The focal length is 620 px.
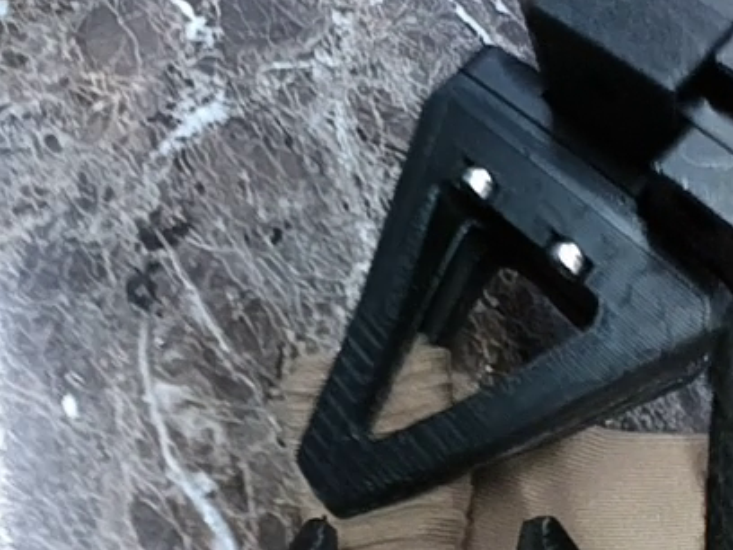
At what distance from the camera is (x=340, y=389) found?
11.3cm

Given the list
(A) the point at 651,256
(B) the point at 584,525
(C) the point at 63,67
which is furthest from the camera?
(C) the point at 63,67

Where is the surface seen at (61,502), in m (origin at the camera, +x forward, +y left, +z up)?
(0.111, 0.063, -0.047)

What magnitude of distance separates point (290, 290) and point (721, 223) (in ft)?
0.35

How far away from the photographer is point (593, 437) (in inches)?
5.82

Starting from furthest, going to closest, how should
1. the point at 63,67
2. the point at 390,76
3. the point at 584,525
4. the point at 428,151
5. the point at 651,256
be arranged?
the point at 390,76 → the point at 63,67 → the point at 584,525 → the point at 428,151 → the point at 651,256

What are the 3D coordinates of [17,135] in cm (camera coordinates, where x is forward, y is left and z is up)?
(15.2, 9.9, 3.7)

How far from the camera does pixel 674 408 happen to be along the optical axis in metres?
0.16

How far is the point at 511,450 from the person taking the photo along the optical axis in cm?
9.7

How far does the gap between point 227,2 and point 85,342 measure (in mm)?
134

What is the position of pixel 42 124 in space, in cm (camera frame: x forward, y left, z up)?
(15.6, 9.3, 4.1)

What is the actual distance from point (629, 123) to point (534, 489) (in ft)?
0.30

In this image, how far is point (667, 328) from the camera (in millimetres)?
80

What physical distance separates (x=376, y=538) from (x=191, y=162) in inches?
4.25

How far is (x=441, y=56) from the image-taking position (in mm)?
218

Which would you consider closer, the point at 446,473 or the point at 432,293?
the point at 446,473

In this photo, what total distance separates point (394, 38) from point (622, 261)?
0.524ft

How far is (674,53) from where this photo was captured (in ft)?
0.23

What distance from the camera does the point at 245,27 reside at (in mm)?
198

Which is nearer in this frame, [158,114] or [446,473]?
[446,473]

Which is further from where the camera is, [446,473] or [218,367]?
[218,367]

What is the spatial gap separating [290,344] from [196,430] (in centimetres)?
3.1

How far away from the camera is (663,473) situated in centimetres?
14.6
